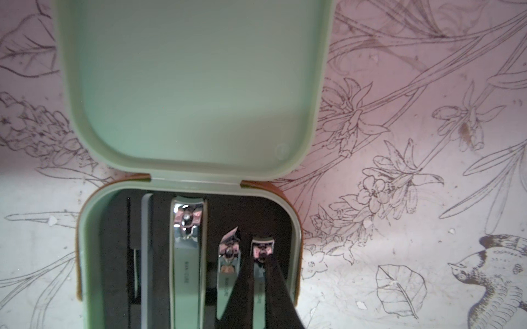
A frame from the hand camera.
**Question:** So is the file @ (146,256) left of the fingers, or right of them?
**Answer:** Left.

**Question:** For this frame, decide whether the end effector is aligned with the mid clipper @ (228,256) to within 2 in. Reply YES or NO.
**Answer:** YES.

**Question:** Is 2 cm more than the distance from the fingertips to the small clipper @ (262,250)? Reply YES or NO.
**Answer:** YES.

